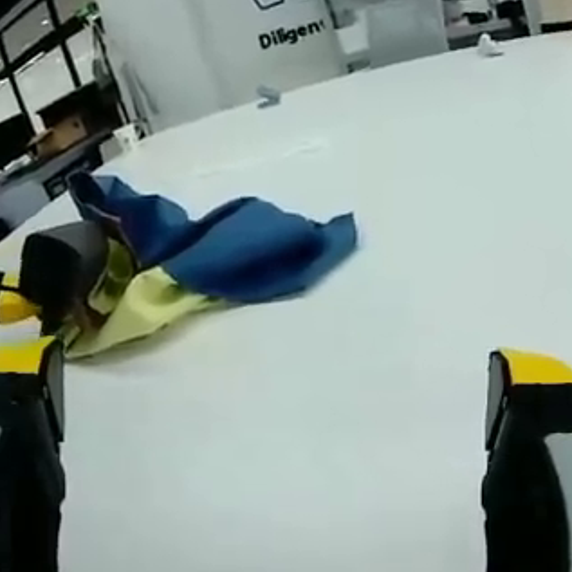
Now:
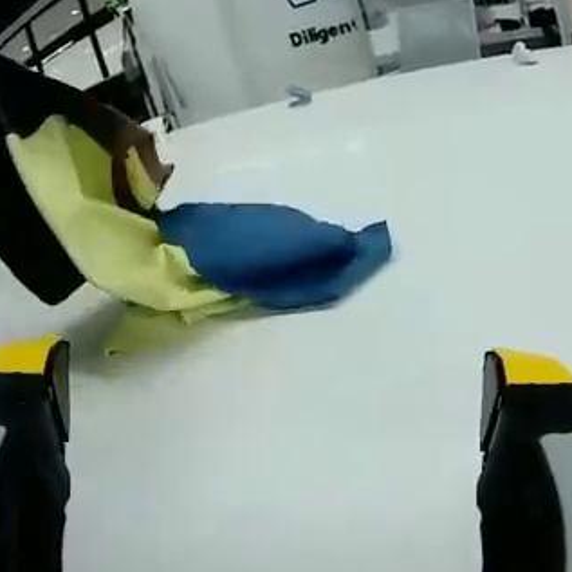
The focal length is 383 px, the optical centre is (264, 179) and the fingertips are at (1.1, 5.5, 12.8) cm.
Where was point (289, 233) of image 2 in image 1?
[260, 228]
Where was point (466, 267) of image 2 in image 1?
[433, 254]
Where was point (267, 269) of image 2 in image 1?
[241, 266]
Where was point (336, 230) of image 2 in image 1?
[304, 222]
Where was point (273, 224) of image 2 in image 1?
[245, 220]
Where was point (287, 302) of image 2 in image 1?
[260, 295]
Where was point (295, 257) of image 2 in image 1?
[267, 251]
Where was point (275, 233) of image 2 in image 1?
[247, 229]
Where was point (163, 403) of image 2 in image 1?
[147, 398]
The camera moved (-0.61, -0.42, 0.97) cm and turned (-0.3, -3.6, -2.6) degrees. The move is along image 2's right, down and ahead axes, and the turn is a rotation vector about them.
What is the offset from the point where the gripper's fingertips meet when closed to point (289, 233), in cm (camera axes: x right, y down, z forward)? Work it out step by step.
Same point in image 1: (260, 228)
Lens distortion: small
Without the rotation = (260, 228) rotated by (0.3, 3.6, 2.6) degrees = (282, 226)
Parallax in x = 282 - 289 = -7 px, too small to triangulate
Estimated depth ~ 28.6 cm
Right of the camera = (x - centre x) * depth / focal length = (289 - 264) * 28.6 / 383 = 1.9 cm
Down from the camera = (y - centre y) * depth / focal length = (233 - 179) * 28.6 / 383 = 4.0 cm
From the fingertips = (right, down, depth) - fingertips = (1.9, 4.0, 28.6) - (1.1, 5.5, 12.8) = (0.8, -1.5, 15.8) cm
Between the fingers? no
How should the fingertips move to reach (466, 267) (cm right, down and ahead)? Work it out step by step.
Same point in image 1: (433, 254)
Lens distortion: too large to triangulate
Estimated depth ~ 24.5 cm
Right of the camera ~ 14.7 cm
Down from the camera ~ 6.4 cm
From the fingertips = (right, down, depth) - fingertips = (14.7, 6.4, 24.5) - (1.1, 5.5, 12.8) = (13.6, 0.9, 11.7) cm
Between the fingers? no
